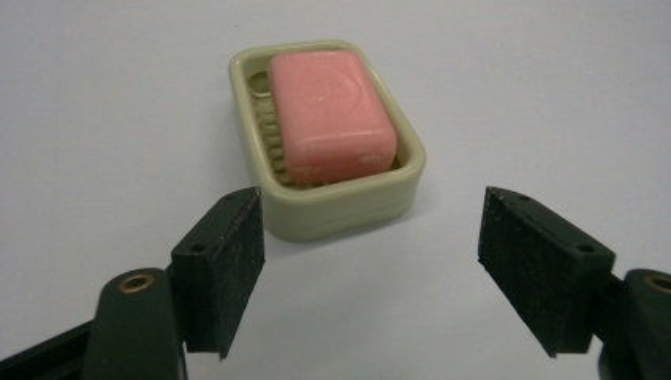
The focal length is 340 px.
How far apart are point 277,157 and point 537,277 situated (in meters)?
0.134

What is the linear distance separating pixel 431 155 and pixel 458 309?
0.095 metres

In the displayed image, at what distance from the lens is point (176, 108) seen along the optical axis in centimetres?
22.2

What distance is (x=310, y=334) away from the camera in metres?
0.147

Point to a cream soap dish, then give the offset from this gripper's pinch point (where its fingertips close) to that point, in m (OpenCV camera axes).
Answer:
[341, 208], offset (-0.007, 0.001, 0.047)

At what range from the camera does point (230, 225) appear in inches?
3.05

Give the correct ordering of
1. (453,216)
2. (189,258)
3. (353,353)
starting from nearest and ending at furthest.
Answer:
1. (189,258)
2. (353,353)
3. (453,216)

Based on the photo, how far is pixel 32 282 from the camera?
151mm

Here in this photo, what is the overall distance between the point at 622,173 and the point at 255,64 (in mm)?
242

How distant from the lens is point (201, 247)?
7.0 centimetres

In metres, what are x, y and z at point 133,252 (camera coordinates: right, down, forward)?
(-0.096, 0.030, 0.163)

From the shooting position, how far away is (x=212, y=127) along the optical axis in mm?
214

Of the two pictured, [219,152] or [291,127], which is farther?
[219,152]

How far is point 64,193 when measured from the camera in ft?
0.585

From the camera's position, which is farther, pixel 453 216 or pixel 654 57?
pixel 654 57

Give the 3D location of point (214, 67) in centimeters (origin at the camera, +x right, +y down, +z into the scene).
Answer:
(-8.8, -9.0, 24.9)

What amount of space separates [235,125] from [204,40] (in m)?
0.100

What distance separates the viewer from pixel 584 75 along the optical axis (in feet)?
0.919
